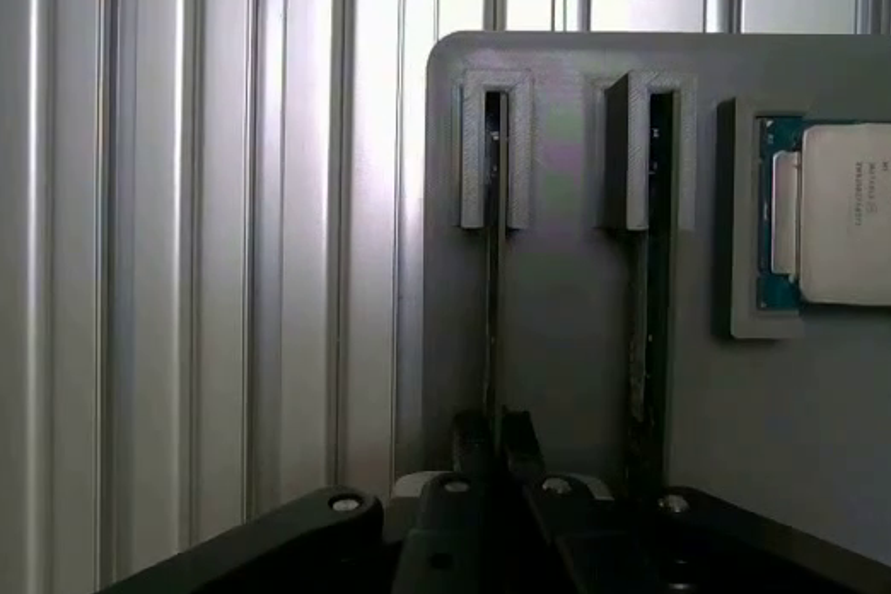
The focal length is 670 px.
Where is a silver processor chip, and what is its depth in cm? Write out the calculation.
Pixel: (883, 183)
Endpoints: (878, 305), (883, 124)
Apparent size = sqrt((883 - 878)**2 + (305 - 124)**2) = 181 px
Actual size ~ 4.2 cm
Depth = focal length * actual size / apparent size = 670 * 4.2 / 181 = 15.5 cm
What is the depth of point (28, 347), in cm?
18.1
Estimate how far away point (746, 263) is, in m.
0.16
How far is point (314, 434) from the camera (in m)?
0.18
